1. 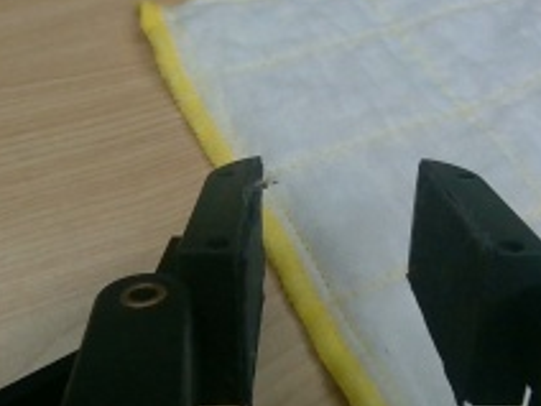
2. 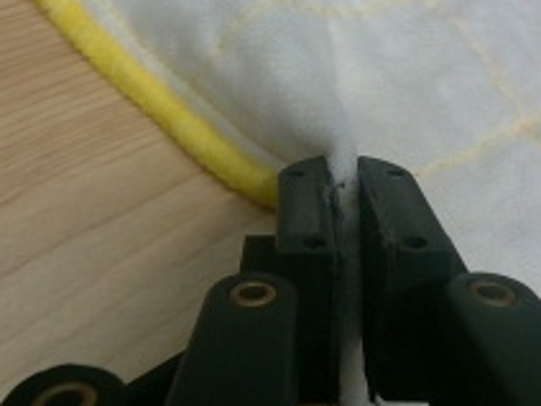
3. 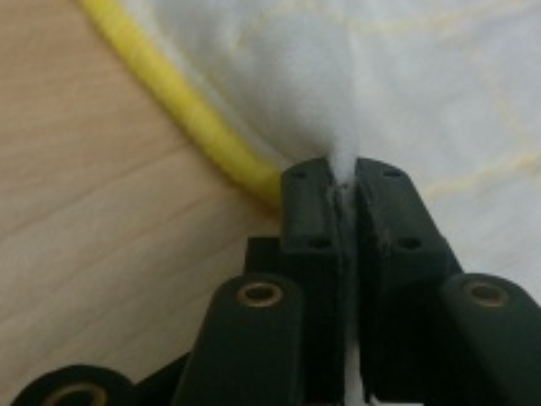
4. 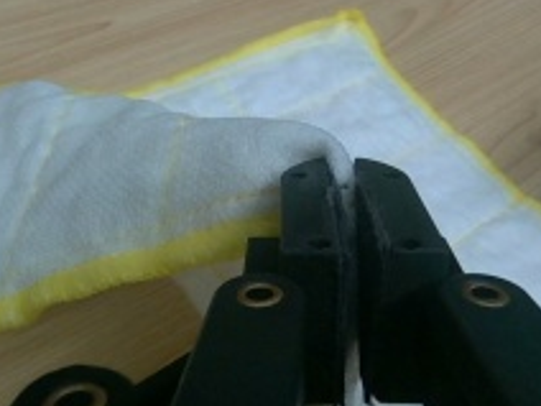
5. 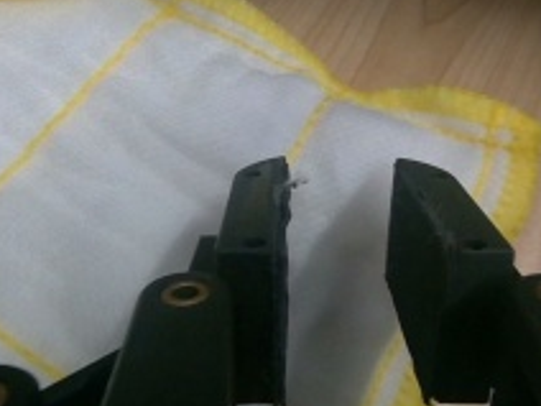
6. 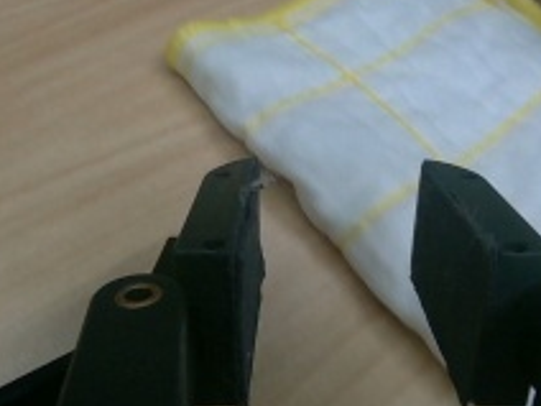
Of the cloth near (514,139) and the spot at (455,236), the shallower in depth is the spot at (455,236).
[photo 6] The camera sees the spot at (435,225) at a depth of 9.1 centimeters.
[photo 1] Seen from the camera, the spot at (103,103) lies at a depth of 19.0 centimeters.
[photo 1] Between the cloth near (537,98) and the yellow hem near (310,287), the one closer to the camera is the yellow hem.
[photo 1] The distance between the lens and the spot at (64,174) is 17.4 centimeters.
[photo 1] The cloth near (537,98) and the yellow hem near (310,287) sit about 12.2 centimeters from each other.
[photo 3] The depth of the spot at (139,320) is 10.7 centimeters.
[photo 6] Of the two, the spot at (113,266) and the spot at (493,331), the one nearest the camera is the spot at (493,331).
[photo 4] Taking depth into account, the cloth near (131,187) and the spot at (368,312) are 8.8 centimeters apart.
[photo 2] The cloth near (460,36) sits 14.1 centimeters from the camera.
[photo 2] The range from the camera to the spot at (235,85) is 10.6 centimeters.
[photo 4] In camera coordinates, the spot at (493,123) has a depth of 28.1 centimeters.
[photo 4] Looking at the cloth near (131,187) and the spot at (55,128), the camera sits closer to the cloth near (131,187).
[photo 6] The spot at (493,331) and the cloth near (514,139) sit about 12.7 centimeters from each other.
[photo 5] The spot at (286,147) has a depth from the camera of 12.5 centimeters.
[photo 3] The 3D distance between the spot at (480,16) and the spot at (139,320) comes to 12.9 centimeters.
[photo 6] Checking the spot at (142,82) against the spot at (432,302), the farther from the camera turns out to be the spot at (142,82).
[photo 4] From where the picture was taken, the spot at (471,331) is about 6.5 centimeters away.
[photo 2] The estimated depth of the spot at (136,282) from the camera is 10.7 centimeters.
